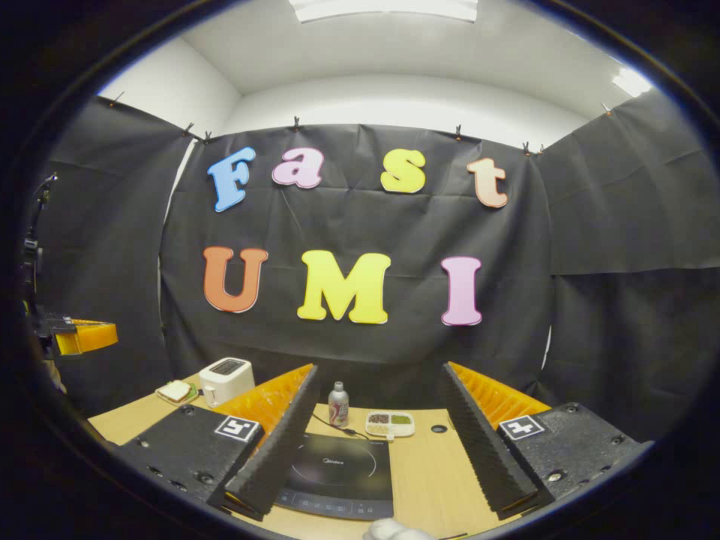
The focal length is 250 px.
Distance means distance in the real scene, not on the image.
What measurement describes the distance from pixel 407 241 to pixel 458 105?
1218mm

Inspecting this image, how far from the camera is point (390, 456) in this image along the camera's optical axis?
18.50 inches

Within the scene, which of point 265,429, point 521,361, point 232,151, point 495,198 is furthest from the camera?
point 232,151

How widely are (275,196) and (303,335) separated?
2.371 feet

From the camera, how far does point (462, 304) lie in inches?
36.20

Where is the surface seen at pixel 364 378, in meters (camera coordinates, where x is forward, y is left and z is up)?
(0.899, -0.011, -0.500)

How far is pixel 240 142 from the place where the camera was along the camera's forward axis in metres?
1.15

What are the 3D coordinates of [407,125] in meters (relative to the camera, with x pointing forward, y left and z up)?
(1.132, -0.254, 0.938)

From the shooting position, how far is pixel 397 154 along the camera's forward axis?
1.08 m

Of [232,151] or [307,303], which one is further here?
[232,151]

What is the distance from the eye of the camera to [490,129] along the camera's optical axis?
3.559ft

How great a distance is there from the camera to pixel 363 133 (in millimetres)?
1111

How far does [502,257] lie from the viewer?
93.0cm

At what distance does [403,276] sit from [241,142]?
130.2 cm

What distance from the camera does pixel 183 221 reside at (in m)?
1.04

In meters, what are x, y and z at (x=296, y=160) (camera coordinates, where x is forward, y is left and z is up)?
(1.109, 0.337, 0.645)

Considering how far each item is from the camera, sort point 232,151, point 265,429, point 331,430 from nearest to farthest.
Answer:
point 265,429 → point 331,430 → point 232,151

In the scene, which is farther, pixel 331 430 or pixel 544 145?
pixel 544 145

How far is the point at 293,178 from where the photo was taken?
1071mm

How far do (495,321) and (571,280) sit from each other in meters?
0.41

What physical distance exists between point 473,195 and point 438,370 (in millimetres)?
906

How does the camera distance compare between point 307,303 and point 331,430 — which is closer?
point 331,430

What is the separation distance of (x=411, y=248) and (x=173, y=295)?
121.1 cm
